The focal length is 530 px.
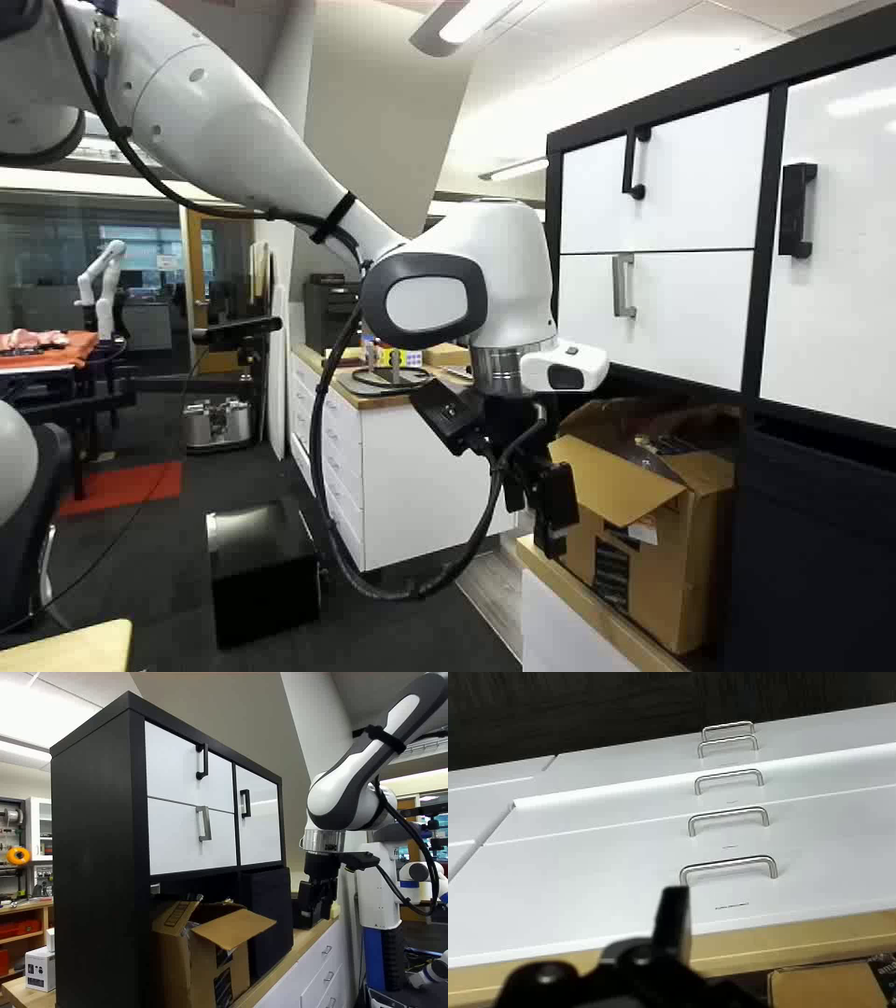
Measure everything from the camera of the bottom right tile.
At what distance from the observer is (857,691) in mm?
1249

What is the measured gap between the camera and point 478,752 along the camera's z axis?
4.627 feet

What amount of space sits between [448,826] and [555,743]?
0.487 m

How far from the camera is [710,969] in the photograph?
1.627ft

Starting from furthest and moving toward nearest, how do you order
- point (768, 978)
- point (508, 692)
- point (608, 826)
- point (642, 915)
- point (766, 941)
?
point (508, 692)
point (608, 826)
point (642, 915)
point (766, 941)
point (768, 978)

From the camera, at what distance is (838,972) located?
0.425 meters

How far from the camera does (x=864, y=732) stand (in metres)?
0.971

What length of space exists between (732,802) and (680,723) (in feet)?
1.851

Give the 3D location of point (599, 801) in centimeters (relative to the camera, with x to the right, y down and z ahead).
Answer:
(-12.3, -6.6, 93.9)

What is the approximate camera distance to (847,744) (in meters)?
0.929

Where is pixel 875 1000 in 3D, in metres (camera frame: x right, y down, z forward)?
(0.156, 0.124, 0.390)

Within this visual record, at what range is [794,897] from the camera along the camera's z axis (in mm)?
551

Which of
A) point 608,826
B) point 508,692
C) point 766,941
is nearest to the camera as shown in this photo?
point 766,941

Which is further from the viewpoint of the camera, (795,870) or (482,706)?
(482,706)

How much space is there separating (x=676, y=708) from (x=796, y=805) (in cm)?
62.9

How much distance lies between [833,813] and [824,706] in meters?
0.652

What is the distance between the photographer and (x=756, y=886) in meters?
0.584

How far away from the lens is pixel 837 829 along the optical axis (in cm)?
66.8

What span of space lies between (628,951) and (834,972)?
13.95 inches

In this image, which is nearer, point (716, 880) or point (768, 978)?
point (768, 978)

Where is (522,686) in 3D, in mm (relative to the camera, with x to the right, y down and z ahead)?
(-348, -364, 1321)

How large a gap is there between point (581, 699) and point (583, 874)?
2.411 feet

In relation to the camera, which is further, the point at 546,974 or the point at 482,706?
the point at 482,706
